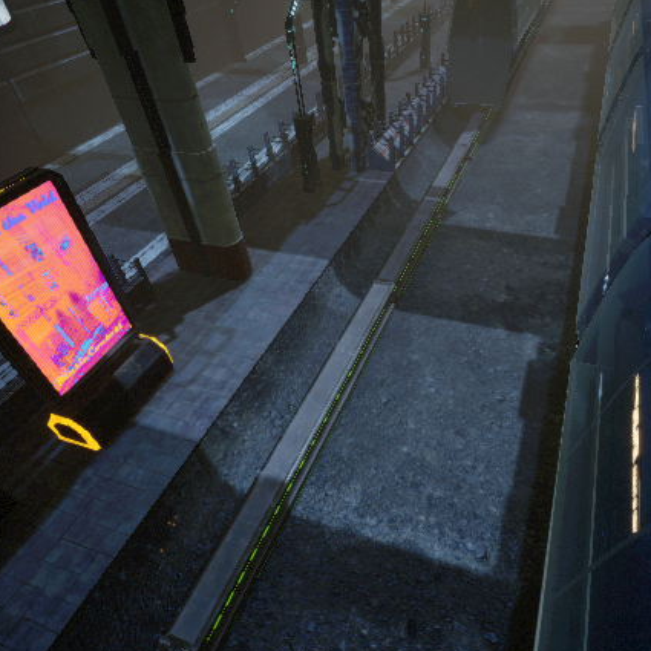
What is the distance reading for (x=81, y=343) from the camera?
12.4 meters

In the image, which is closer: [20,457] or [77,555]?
[77,555]

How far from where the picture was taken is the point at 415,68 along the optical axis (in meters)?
28.3

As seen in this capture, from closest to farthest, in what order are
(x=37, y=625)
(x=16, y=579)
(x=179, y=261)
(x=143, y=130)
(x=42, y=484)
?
(x=37, y=625)
(x=16, y=579)
(x=42, y=484)
(x=143, y=130)
(x=179, y=261)

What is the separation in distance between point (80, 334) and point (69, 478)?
3672mm

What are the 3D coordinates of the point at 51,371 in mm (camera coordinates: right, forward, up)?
(-6099, 11811, -1097)

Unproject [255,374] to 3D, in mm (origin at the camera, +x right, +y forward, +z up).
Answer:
(-1608, 11814, -1199)

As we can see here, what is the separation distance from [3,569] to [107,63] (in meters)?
10.2

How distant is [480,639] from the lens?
758cm

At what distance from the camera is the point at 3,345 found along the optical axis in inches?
346

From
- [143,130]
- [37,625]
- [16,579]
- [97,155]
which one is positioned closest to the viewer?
[37,625]

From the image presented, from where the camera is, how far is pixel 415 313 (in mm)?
14138

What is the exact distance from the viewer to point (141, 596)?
8698mm

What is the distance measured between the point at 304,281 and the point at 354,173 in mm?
6794

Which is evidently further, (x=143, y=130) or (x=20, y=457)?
(x=143, y=130)

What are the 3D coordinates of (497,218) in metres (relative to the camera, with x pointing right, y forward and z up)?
(6.28, 17.52, 3.85)

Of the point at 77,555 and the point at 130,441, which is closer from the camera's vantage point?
the point at 77,555

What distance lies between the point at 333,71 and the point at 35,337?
1223cm

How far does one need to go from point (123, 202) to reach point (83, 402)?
10964 millimetres

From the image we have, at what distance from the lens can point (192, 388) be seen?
453 inches

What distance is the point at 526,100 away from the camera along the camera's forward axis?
85.4 ft

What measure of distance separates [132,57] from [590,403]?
37.5 ft

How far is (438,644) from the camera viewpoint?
764 centimetres
